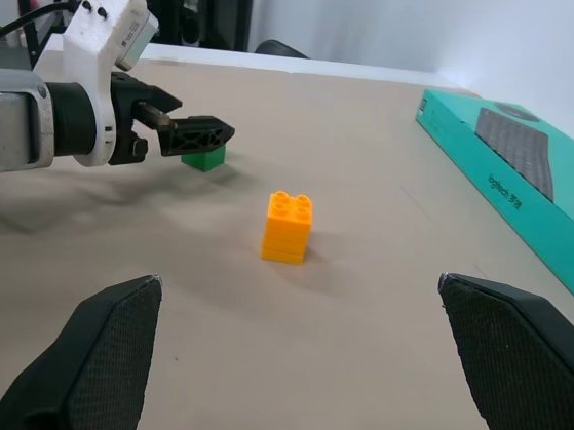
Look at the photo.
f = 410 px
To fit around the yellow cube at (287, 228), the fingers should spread 3.1 cm.
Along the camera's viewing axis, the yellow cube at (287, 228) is 27.7 cm out.
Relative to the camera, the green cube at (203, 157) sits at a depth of 36.7 cm.
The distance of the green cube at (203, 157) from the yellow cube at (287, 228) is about 13.3 cm.
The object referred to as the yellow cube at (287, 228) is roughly 4.8 cm long.
